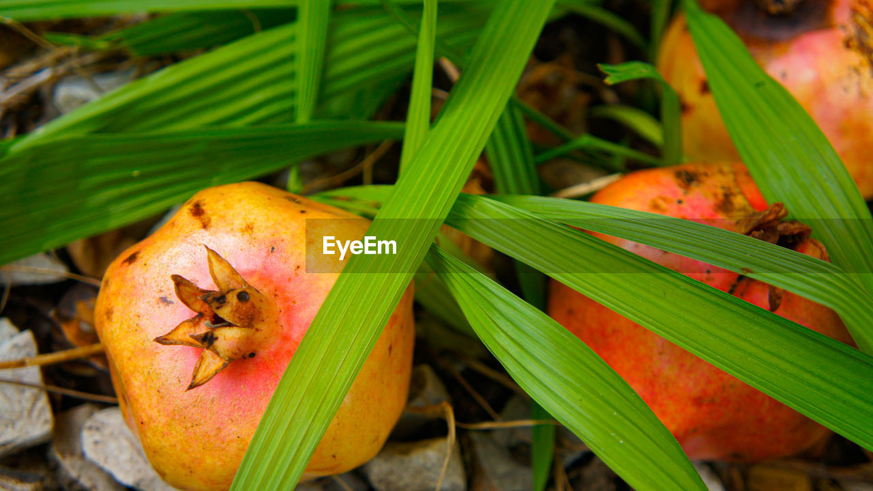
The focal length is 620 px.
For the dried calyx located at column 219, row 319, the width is 3 cm.
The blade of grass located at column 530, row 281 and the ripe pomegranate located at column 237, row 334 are 9 cm apart.
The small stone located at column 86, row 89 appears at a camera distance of 21 cm.
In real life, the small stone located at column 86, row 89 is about 3 cm long.
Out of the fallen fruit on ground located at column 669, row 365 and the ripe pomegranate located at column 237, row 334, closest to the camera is the ripe pomegranate.
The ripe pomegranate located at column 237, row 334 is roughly 7 cm across.
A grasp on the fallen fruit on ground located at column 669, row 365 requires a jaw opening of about 8 cm.
